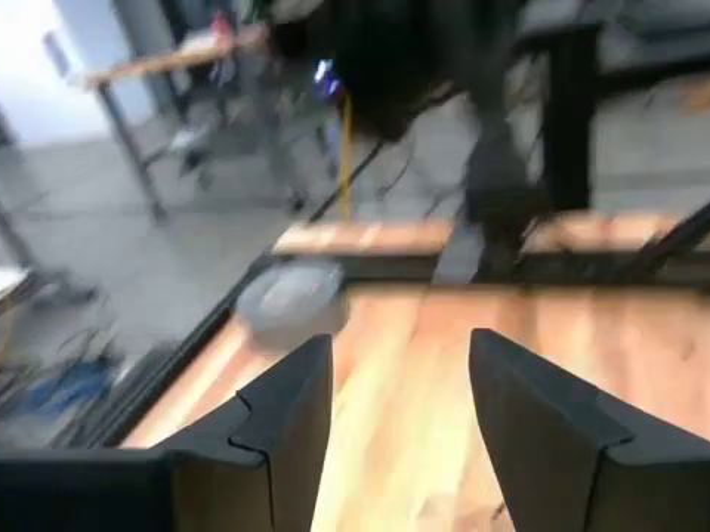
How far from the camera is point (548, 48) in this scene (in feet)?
2.606

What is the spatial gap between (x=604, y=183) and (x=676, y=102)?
1250 mm

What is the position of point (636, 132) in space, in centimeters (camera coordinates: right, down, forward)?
(164.5, -78.1, 275.3)

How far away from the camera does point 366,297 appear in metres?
0.640

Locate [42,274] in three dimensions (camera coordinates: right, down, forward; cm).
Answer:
(-163.2, 4.3, 250.7)

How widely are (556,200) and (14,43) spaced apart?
575.7 centimetres

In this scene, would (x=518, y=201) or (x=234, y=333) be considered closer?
(x=518, y=201)

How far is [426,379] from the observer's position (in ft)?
1.606

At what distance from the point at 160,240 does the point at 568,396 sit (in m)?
3.127

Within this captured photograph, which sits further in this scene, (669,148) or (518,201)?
(669,148)

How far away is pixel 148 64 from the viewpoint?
2.621 metres

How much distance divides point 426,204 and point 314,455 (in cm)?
241.8

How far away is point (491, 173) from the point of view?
0.515 m

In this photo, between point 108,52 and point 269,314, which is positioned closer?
point 269,314

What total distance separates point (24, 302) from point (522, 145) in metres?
2.861

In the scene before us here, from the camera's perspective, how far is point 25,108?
16.573 ft

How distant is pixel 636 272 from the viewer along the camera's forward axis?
20.43 inches

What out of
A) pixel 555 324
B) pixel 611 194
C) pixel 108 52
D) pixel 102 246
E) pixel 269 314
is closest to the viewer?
pixel 555 324

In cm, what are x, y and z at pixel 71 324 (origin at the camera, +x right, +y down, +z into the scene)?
(-135.9, 28.1, 230.4)

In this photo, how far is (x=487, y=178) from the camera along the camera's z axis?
0.517 m

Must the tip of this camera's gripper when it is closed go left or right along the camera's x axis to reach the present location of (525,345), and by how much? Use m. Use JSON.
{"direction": "right", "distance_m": 0.167}

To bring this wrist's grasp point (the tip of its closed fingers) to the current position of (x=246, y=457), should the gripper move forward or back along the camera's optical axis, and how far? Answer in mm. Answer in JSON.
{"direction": "back", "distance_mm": 55}

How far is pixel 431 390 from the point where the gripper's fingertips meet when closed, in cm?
38.6

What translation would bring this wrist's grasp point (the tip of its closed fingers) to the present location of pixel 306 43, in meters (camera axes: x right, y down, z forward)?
(-0.037, -0.139, 0.147)

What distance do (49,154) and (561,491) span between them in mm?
6405

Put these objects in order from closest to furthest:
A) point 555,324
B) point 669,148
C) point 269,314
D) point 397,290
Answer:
1. point 555,324
2. point 269,314
3. point 397,290
4. point 669,148

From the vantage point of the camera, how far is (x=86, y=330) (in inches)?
87.19
